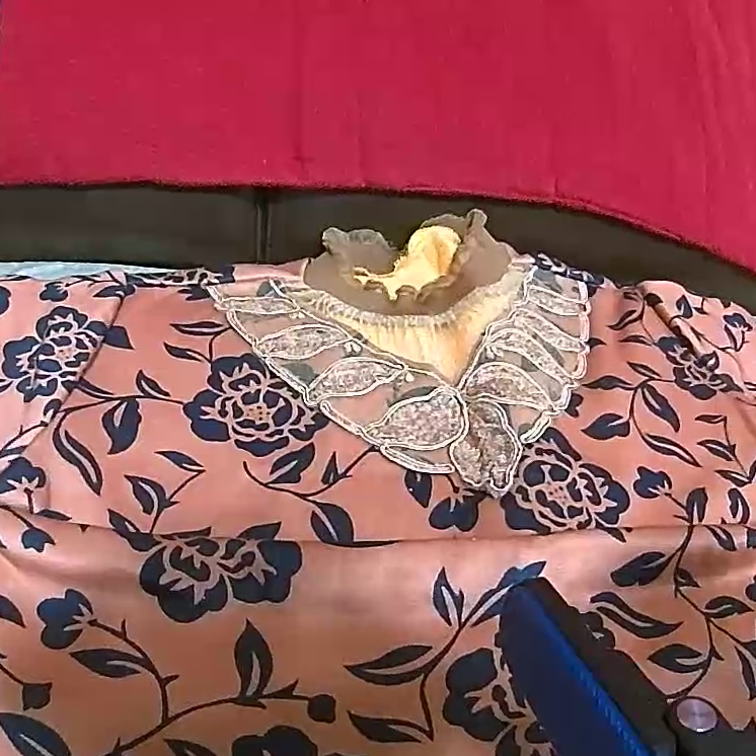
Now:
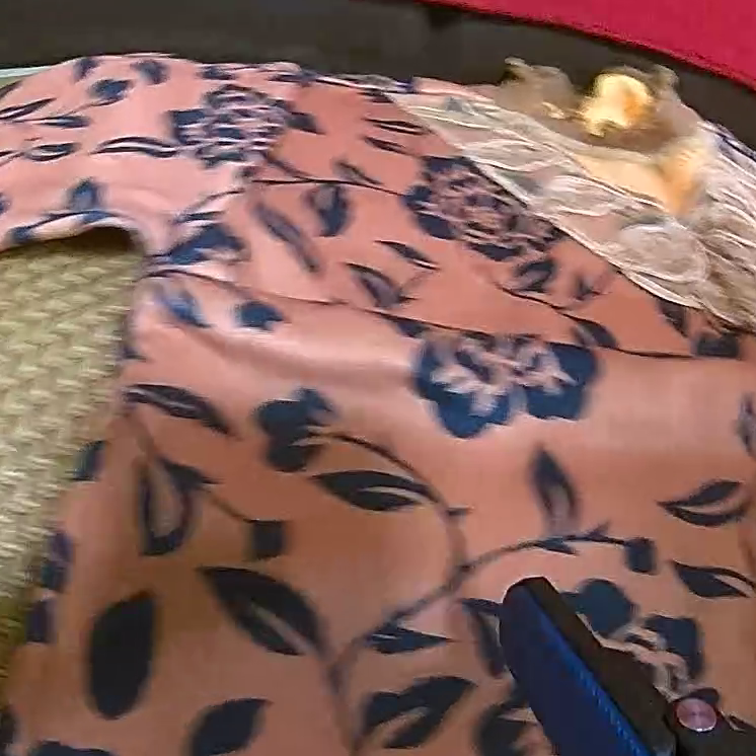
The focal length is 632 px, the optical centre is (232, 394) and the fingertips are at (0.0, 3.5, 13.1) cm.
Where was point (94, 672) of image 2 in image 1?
out of view
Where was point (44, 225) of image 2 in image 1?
out of view
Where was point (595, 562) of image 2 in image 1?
[280, 713]
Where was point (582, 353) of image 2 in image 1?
[291, 547]
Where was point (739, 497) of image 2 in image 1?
[424, 658]
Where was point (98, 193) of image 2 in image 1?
out of view
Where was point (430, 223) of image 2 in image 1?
[206, 427]
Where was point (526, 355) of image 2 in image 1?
[238, 554]
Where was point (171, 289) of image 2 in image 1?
out of view
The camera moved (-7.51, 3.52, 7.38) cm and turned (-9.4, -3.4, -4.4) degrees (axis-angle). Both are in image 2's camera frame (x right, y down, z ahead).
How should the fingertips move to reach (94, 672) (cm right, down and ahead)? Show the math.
Same point in image 1: out of view, so can't triangulate
Depth by eye ≈ 13.8 cm
Right of the camera ≈ -3.3 cm
Down from the camera ≈ 6.6 cm
From the fingertips = (right, down, depth) - fingertips = (-3.3, 6.6, 13.8) - (0.0, 3.5, 13.1) = (-3.3, 3.1, 0.7) cm
Between the fingers? no
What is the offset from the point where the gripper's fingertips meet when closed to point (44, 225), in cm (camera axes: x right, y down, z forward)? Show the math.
Same point in image 1: out of view, so can't triangulate
Depth by eye ≈ 21.9 cm
Right of the camera ≈ -6.9 cm
Down from the camera ≈ -6.2 cm
From the fingertips = (right, down, depth) - fingertips = (-6.9, -6.2, 21.9) - (0.0, 3.5, 13.1) = (-6.9, -9.7, 8.8) cm
Between the fingers? no
